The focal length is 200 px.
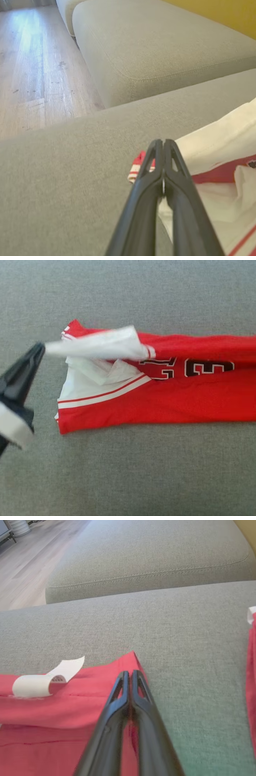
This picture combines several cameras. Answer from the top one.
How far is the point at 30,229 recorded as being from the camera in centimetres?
21.8

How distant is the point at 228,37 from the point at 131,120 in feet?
1.771

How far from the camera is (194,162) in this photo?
126 mm

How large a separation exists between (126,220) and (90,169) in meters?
0.207

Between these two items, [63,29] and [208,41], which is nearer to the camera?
[208,41]

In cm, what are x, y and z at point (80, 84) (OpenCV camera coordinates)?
(-26.5, -25.2, 122.6)

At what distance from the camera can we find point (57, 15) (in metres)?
2.517

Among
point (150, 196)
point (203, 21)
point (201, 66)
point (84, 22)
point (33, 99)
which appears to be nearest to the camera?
point (150, 196)

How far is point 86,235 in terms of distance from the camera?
20.2 cm

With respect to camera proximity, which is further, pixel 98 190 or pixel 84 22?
pixel 84 22

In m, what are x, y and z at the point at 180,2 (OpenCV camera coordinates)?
(0.307, -0.739, 1.149)

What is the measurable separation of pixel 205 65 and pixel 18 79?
118.7cm

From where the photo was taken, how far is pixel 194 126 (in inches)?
11.51

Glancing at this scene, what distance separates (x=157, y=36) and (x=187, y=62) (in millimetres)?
172

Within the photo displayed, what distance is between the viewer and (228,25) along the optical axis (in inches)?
32.12

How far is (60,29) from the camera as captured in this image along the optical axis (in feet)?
6.898

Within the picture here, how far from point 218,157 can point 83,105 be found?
3.210 feet

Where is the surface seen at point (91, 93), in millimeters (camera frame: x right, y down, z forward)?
(-192, -184, 1138)

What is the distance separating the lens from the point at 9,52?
5.590 feet

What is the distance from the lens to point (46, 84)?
126.5 centimetres

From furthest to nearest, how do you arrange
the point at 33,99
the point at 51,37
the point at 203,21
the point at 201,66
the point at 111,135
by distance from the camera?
the point at 51,37 > the point at 33,99 > the point at 203,21 > the point at 201,66 > the point at 111,135

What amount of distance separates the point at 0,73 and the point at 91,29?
86.2 centimetres

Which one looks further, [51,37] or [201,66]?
[51,37]
